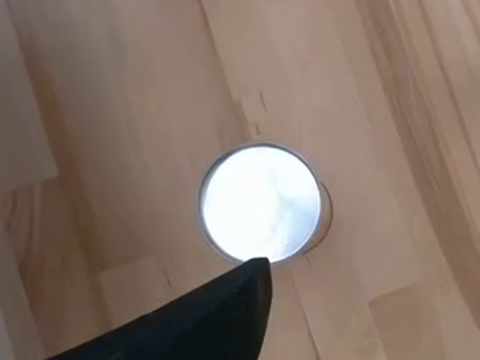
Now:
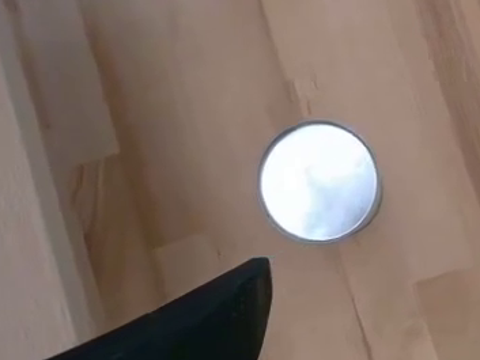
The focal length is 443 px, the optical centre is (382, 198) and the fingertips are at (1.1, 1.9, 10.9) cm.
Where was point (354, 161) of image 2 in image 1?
[298, 182]
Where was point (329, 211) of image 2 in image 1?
[274, 232]
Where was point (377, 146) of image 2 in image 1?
[325, 166]
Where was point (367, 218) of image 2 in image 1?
[315, 237]
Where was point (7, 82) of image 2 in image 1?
out of view
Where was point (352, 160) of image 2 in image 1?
[296, 181]
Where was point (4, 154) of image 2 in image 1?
out of view
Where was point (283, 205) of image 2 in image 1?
[224, 229]
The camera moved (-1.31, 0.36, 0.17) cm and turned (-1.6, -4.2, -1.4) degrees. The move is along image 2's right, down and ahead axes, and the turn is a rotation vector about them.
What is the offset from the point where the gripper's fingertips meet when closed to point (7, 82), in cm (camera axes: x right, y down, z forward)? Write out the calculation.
Match in image 1: out of view, so can't triangulate
Depth by eye ≈ 19.5 cm
Right of the camera ≈ -16.8 cm
Down from the camera ≈ -5.2 cm
Offset = (right, down, depth) − fingertips = (-16.8, -5.2, 19.5) − (1.1, 1.9, 10.9) = (-17.9, -7.1, 8.6) cm
Would the fingertips close on that exact spot? no
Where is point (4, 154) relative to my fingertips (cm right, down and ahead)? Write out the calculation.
Match in image 1: out of view, so can't triangulate
Depth by eye ≈ 19.2 cm
Right of the camera ≈ -16.6 cm
Down from the camera ≈ -1.9 cm
Offset = (right, down, depth) − fingertips = (-16.6, -1.9, 19.2) − (1.1, 1.9, 10.9) = (-17.7, -3.8, 8.3) cm
Would the fingertips close on that exact spot? no
